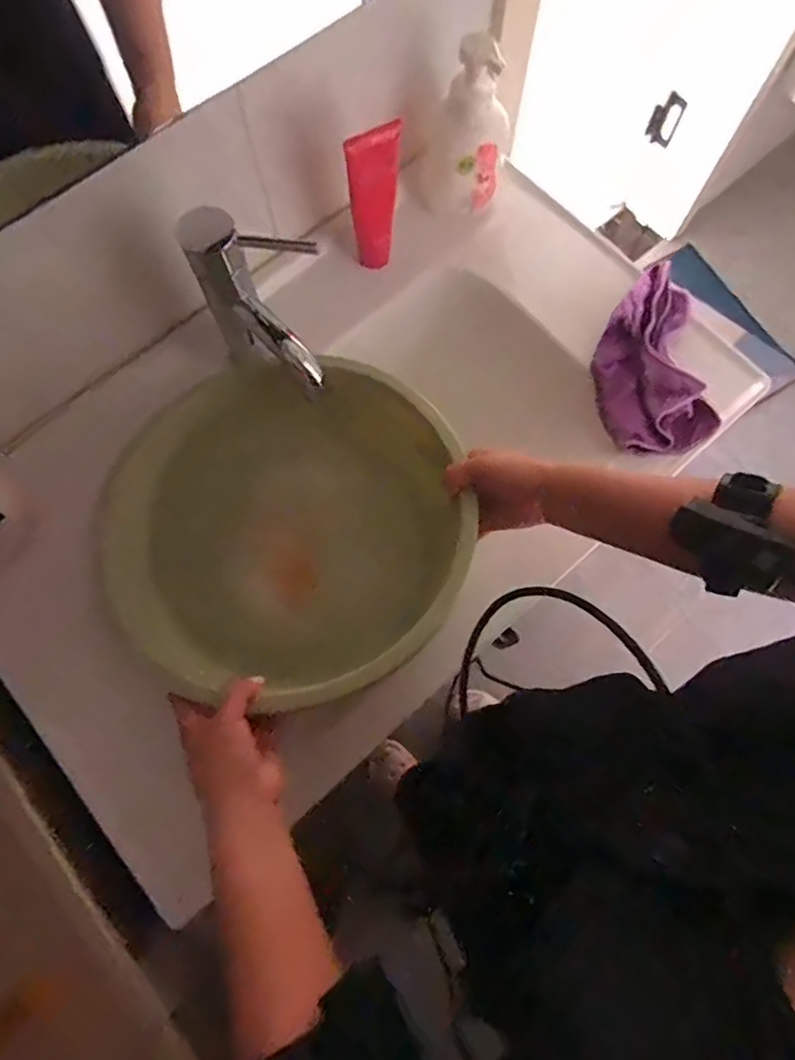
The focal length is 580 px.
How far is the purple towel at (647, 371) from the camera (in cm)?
62.4
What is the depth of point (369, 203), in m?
0.561
